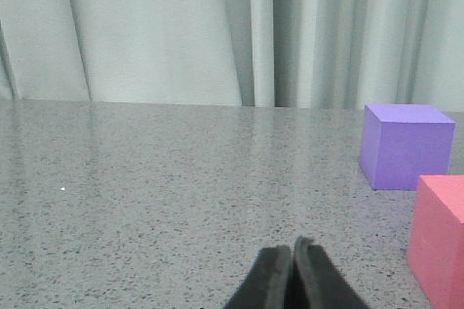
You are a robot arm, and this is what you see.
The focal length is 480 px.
[request] I'd like to know the width of the purple cube.
[reply] Looks like 8 centimeters.
[request] depth of the purple cube
[reply] Roughly 39 centimeters.
